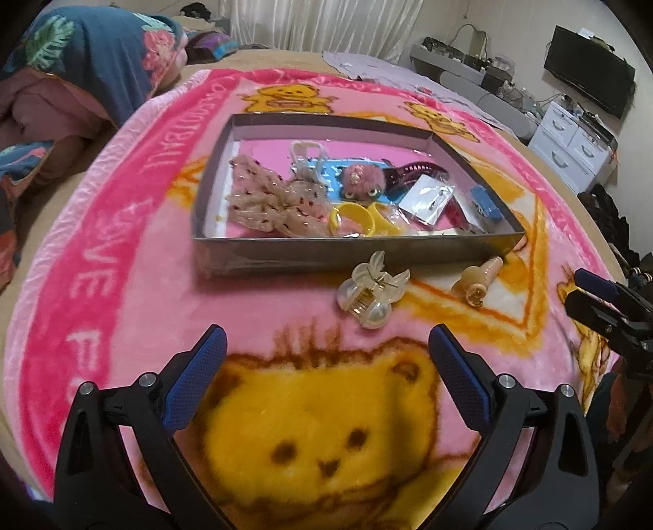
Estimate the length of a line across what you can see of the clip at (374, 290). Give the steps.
Actual size: about 3.2 cm
Edge pixels: (351, 274), (392, 304)
Size in pixels = sqrt((392 - 351)^2 + (304 - 274)^2) = 51 px
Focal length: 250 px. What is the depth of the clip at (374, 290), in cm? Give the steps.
Depth = focal length * actual size / size in pixels = 250 * 3.2 / 51 = 15.7 cm
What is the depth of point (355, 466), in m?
0.099
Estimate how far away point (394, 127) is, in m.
0.324
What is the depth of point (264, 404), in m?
0.115
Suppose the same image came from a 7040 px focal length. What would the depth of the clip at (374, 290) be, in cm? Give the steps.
Depth = focal length * actual size / size in pixels = 7040 * 3.2 / 51 = 441.7 cm
